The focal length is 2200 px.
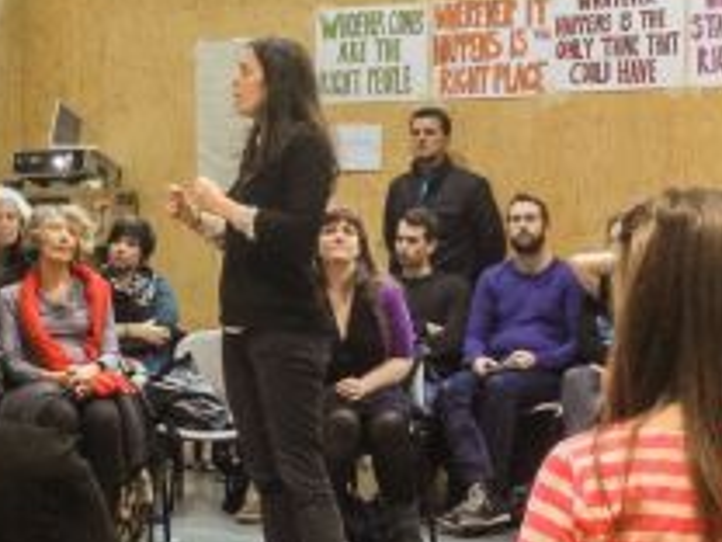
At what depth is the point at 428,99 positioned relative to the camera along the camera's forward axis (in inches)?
392

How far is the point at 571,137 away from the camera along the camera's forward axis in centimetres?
951

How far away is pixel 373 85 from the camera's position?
10119 millimetres

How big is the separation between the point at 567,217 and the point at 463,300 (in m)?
0.91

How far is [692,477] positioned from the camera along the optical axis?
7.56 feet

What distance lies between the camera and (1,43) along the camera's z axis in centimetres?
1122

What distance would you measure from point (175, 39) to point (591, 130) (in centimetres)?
235

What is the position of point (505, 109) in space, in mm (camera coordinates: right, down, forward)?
(626, -703, 9702)

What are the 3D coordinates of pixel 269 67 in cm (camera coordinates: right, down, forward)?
(-22, -48, 519)

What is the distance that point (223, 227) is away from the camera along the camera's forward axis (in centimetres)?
519

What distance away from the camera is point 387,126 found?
33.0 feet

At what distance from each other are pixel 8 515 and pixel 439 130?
289 inches

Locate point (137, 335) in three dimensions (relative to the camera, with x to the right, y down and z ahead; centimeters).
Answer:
(-85, 24, 830)

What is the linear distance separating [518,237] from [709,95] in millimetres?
1071

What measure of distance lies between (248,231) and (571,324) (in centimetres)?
354

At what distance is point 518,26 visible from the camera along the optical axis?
966 centimetres

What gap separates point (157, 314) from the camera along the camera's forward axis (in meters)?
8.72
